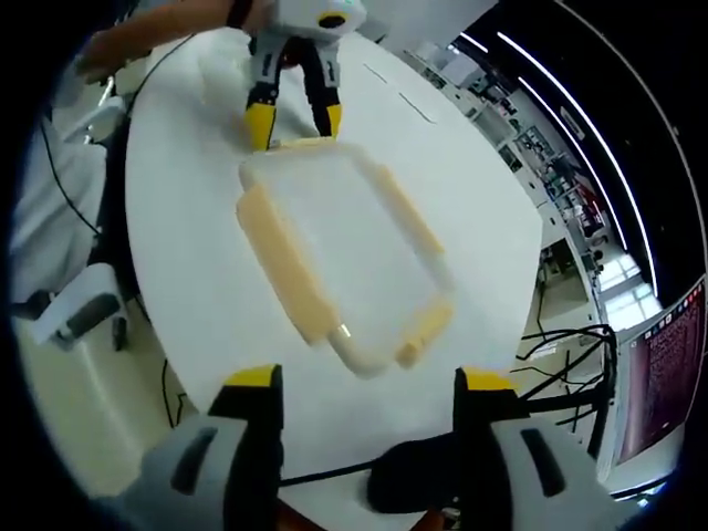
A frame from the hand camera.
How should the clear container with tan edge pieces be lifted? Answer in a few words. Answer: Gently, keeping it level.
What depth would a depth sensor at the camera report for the point at column 344, row 254? Answer: Estimated at 18.1 centimeters.
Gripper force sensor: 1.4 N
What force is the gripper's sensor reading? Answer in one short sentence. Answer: The gripper's force sensor reads 1.4 N.
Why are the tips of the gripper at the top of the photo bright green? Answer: The tips of that gripper are yellow, not bright green.
How much distance separates the camera from the point at column 301, row 144? Answer: The camera is 19.9 centimeters from the point at column 301, row 144.
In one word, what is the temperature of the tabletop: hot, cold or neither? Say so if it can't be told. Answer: Unknown.
